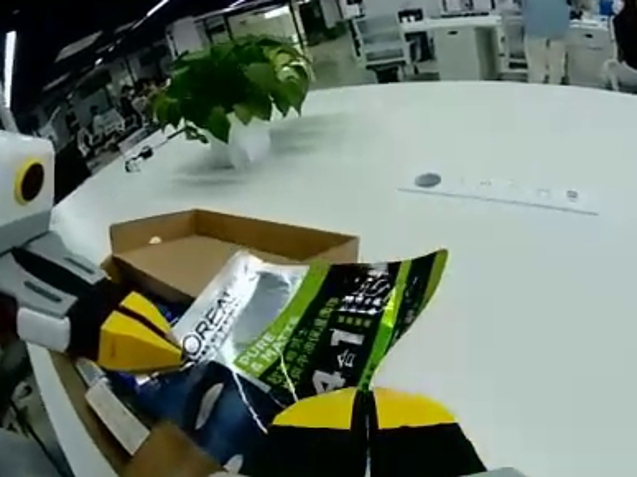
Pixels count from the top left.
The distance from the camera to point (94, 244) is 72.4 centimetres.
In this image, the depth of point (450, 7) is roughly 415.6 centimetres.
Measured from the camera, point (134, 81) is 531.1 centimetres away.
For point (153, 35) versus point (338, 365), the deeper object is point (153, 35).
